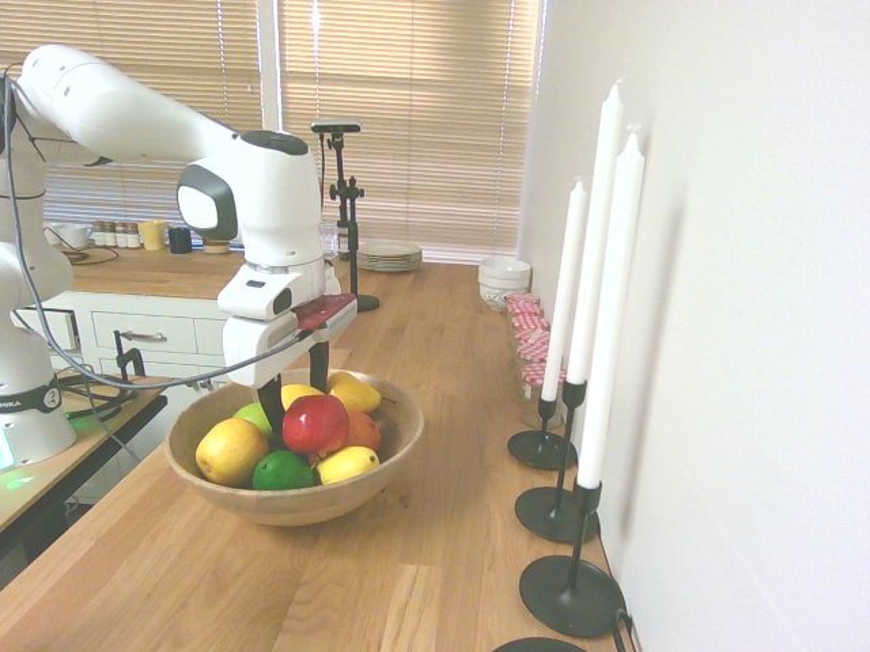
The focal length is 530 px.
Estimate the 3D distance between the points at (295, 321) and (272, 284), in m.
0.07
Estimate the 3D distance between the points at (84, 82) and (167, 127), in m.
0.10
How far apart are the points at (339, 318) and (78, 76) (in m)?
0.43
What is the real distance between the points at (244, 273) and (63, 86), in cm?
34.8
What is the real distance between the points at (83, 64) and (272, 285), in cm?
40.5
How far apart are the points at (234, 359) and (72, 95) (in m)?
0.40
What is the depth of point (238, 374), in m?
0.57
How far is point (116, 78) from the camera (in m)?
0.67
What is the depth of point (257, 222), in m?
0.55
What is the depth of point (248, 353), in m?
0.56
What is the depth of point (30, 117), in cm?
70.9
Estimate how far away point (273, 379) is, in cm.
61.5
